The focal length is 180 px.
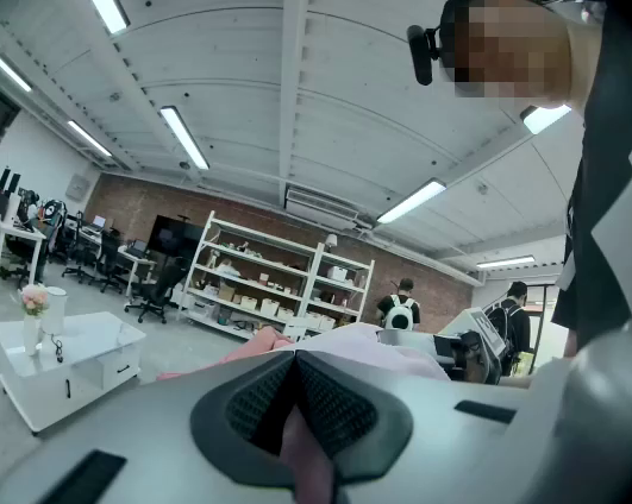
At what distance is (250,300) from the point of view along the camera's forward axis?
2919 millimetres

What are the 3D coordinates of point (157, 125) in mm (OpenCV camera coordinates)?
(-2438, -2095, 1902)

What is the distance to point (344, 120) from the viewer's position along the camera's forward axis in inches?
71.26

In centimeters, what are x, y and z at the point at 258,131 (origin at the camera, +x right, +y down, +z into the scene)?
(-75.9, -170.8, 219.3)

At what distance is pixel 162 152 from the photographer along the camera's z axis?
261.4 cm

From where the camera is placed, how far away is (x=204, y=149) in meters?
2.701

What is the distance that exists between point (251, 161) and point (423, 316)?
541.9 centimetres

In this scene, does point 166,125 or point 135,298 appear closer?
point 166,125

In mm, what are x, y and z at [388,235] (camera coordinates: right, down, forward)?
(1804, -407, 4376)

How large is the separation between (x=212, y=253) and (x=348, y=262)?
8.411 ft

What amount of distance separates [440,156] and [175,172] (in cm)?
536.2

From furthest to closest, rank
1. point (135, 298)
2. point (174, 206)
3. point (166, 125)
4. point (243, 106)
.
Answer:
point (174, 206)
point (135, 298)
point (166, 125)
point (243, 106)

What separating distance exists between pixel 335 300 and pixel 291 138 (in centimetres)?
307.8

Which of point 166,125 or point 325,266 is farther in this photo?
point 325,266

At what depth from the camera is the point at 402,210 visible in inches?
99.06

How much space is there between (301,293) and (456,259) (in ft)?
14.759

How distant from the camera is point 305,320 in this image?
88.73 inches

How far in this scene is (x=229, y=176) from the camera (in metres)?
3.571

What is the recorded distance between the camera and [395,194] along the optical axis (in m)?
2.899

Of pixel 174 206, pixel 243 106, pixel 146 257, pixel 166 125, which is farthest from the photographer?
pixel 174 206

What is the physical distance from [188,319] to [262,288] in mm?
1654

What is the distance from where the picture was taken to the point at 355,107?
5.226ft

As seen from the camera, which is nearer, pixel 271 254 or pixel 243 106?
pixel 243 106
